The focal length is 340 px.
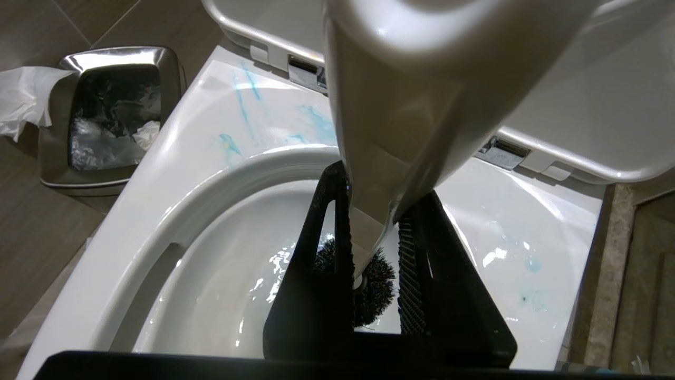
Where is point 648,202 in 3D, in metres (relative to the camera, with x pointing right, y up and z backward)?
(0.637, -0.033, -0.686)

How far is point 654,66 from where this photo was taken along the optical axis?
19.8 centimetres

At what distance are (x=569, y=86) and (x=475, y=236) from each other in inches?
5.21

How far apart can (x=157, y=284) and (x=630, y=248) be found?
843mm

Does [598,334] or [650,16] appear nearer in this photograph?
[650,16]

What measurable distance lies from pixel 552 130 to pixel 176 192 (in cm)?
31.2

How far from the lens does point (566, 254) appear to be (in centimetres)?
28.5

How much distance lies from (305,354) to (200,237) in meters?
0.30

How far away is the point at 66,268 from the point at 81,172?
365mm

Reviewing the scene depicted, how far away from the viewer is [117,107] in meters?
0.55

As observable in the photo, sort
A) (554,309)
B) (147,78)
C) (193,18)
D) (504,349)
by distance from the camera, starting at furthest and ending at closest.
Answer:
(193,18)
(147,78)
(554,309)
(504,349)

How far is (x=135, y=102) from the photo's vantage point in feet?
1.81

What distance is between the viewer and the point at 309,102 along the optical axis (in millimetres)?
328

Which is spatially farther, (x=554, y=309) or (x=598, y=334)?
(x=598, y=334)

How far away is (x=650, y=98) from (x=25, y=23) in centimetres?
66.5

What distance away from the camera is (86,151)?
45.9 cm

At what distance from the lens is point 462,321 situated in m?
0.07

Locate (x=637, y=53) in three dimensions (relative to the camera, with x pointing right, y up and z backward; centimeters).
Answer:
(17.5, 7.8, -19.6)

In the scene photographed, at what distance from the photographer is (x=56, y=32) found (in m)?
0.47

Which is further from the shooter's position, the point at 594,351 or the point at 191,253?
the point at 594,351

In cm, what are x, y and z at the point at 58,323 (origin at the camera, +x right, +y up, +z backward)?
(-21.2, -10.3, -25.1)

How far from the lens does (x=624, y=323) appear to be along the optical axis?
24.35 inches

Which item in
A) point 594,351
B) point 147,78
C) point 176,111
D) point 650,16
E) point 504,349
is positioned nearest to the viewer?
point 504,349
